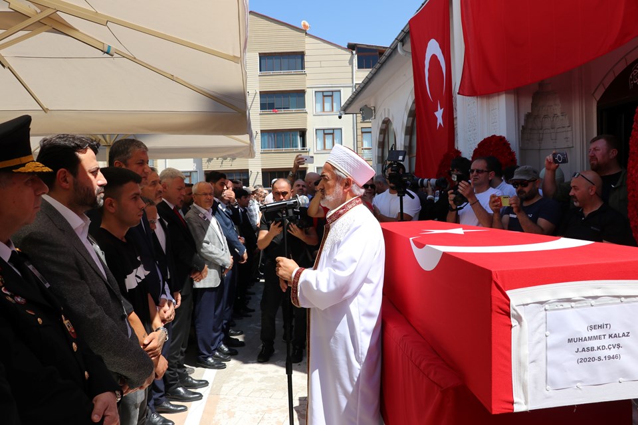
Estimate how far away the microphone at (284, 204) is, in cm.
345.3
